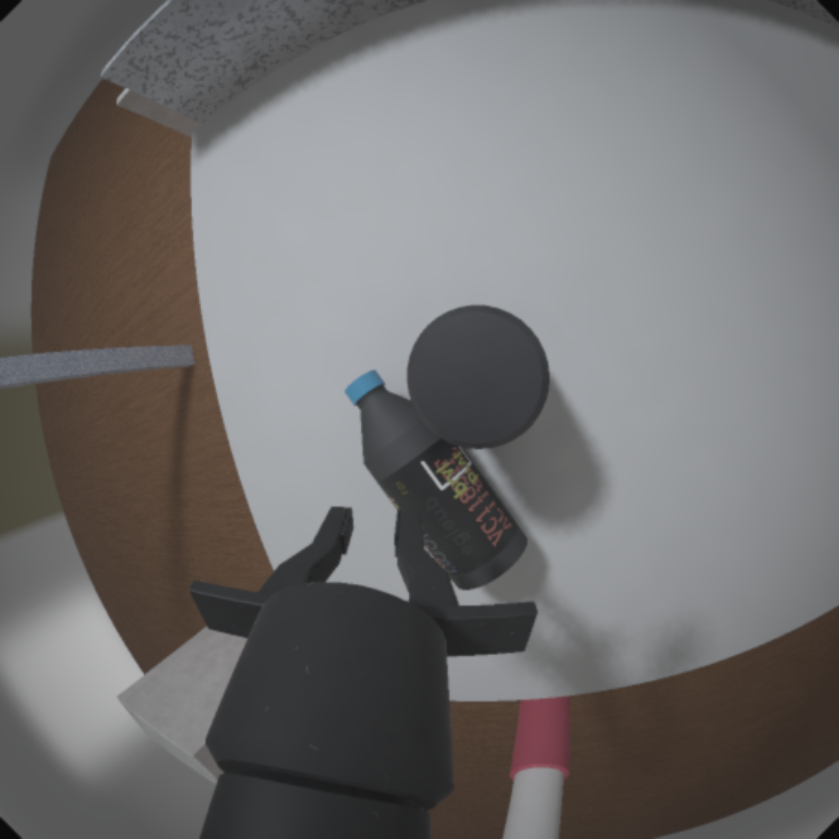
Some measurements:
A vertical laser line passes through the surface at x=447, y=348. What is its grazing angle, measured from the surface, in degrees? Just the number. 90
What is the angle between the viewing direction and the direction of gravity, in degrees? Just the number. 19
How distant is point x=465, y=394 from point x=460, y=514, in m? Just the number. 0.10
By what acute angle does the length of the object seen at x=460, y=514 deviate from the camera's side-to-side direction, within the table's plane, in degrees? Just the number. 52
